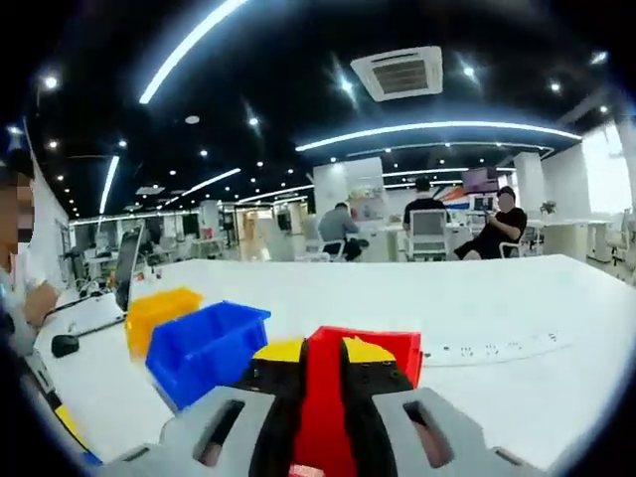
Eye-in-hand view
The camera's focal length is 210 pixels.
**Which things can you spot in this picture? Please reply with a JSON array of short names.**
["white table", "yellow bin", "blue bin", "red bin", "gripper", "computer mouse", "power strip", "people", "chairs", "ceiling lights", "ceiling vent"]

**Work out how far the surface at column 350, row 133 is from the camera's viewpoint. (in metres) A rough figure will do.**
Approx. 3.5 m

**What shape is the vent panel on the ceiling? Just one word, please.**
Square

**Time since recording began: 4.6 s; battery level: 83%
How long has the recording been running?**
4.6 s

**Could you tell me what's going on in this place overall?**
This is a wide, fisheye view of a bright open-plan office with a dark ceiling and long strip lights. A gripper reaches over a white table holding colorful plastic bins. Several people are around, some of them seated in the background.

